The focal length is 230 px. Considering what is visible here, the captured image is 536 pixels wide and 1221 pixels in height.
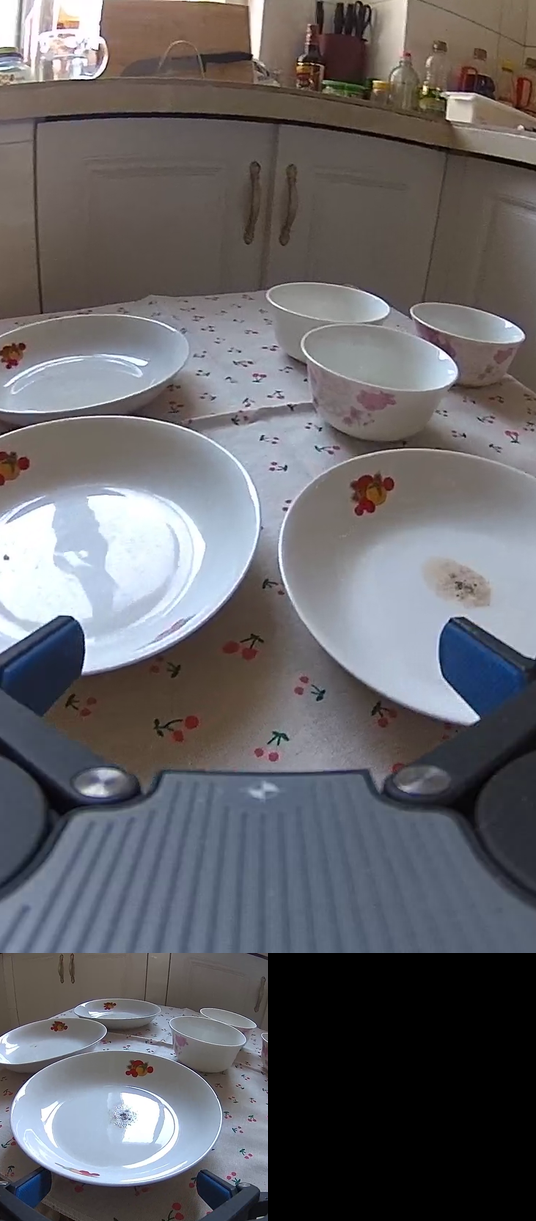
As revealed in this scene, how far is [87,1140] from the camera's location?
0.593 ft

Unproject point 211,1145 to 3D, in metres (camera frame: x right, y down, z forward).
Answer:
(0.054, 0.039, 0.145)

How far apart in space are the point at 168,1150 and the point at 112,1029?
298 mm

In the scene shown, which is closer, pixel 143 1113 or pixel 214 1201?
pixel 214 1201

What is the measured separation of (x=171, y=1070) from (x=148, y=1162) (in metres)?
0.12

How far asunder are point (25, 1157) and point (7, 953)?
1.25 m

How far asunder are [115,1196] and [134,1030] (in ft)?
1.12

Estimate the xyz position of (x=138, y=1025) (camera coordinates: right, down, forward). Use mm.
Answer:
(9, -117, 418)

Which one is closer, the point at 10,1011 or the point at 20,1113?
the point at 20,1113

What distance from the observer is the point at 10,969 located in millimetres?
978

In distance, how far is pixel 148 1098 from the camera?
234 mm

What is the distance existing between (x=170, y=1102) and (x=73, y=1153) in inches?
4.25

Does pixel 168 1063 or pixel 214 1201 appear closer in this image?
pixel 214 1201

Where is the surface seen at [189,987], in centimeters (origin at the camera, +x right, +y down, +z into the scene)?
(20.8, -38.1, 78.1)

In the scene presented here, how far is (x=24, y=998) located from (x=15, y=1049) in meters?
0.93

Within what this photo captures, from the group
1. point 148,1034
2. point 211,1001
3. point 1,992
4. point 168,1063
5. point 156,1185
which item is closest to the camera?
point 156,1185

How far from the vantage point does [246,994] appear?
2.320 ft

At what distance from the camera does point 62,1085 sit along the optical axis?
233mm

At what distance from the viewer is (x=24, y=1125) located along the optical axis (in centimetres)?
16.3

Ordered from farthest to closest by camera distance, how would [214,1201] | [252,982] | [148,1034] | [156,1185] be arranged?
[252,982] → [148,1034] → [156,1185] → [214,1201]

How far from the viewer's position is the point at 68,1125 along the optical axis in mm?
196

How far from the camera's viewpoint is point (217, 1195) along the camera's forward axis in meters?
0.09

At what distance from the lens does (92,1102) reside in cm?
22.7
